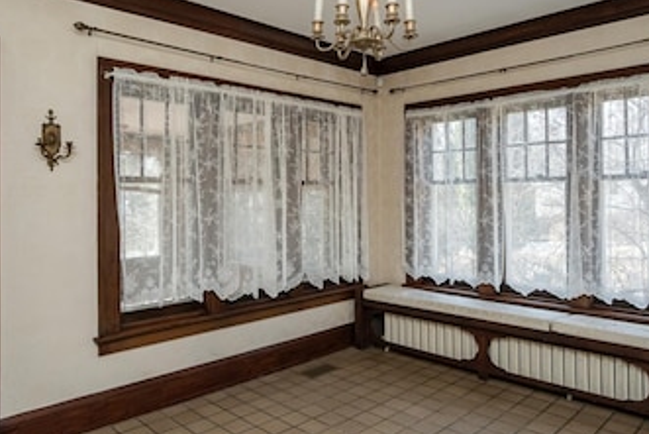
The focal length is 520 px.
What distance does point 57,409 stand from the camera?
10.1 feet

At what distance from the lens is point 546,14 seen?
404 centimetres

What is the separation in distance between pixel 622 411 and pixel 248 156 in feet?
10.3

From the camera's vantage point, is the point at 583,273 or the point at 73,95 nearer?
the point at 73,95

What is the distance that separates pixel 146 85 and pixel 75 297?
1.44 meters

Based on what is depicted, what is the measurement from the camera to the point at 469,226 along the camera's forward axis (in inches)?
183

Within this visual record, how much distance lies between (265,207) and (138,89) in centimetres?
132

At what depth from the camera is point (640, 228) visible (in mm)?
3730

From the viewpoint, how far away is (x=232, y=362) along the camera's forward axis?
13.1 ft

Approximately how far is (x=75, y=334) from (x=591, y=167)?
372 centimetres

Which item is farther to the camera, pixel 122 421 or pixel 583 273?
pixel 583 273

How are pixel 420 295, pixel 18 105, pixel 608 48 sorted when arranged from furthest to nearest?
pixel 420 295
pixel 608 48
pixel 18 105

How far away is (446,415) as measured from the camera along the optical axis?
360 cm

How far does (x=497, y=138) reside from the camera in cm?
438

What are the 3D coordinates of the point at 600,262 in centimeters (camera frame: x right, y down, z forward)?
(199, 31, 392)

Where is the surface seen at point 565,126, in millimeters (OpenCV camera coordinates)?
(1838, -705, 4064)

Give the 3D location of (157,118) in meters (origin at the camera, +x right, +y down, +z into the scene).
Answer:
(-1.14, -0.67, 3.45)

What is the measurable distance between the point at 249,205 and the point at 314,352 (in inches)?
59.8

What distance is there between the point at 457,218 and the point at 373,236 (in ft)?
3.15

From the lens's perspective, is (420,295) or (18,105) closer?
(18,105)

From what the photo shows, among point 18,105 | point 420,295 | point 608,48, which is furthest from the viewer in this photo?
point 420,295

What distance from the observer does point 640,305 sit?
3.79 metres

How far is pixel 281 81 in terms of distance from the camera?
14.2 ft
